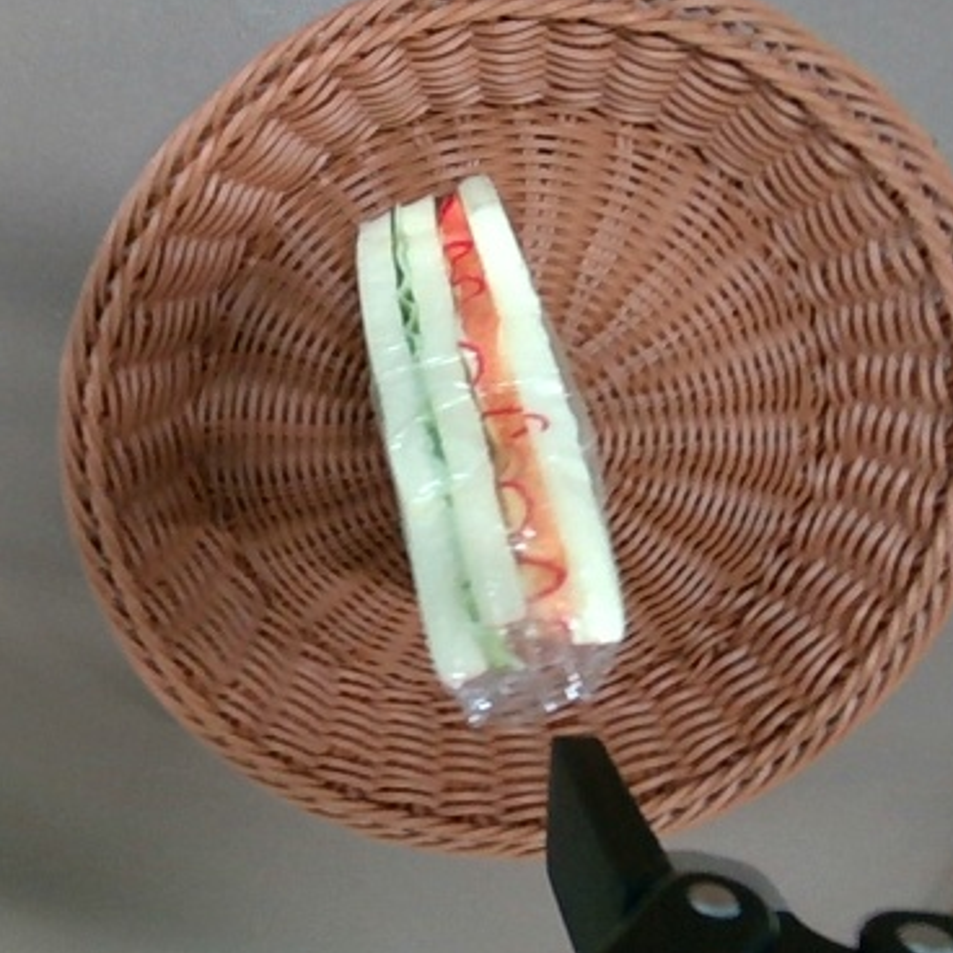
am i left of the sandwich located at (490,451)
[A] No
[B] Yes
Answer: [B] Yes
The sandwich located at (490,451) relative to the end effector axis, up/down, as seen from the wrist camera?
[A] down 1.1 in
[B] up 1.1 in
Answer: [B] up 1.1 in
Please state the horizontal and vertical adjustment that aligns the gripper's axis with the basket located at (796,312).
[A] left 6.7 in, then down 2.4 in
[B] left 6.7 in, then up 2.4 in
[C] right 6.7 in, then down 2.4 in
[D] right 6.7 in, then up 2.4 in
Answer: [D] right 6.7 in, then up 2.4 in
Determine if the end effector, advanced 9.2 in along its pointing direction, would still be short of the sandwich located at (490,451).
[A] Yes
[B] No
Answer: [B] No
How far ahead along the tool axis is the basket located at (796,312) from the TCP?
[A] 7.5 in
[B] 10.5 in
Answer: [A] 7.5 in
